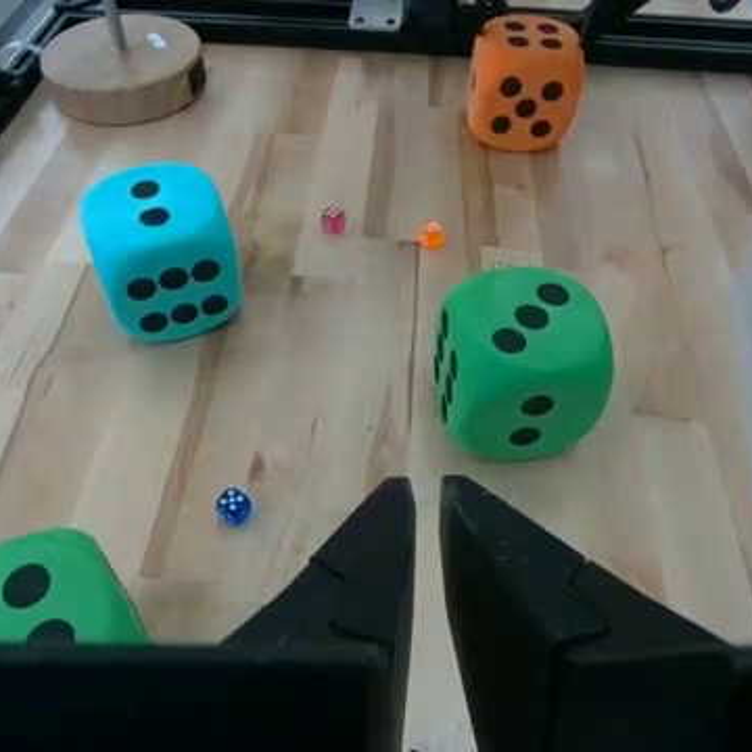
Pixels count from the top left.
Suppose this photo were printed on window glass so it reads correctly from indoors. Seen from indoors, is the teal die seen at (155, 216) to the left or right of the bright green die seen at (521, 326)?
A: right
B: left
B
From the camera's view, to catch the teal die seen at (155, 216) before it topples sideways into the bright green die seen at (521, 326), put the support on its right or left side?
A: right
B: left
A
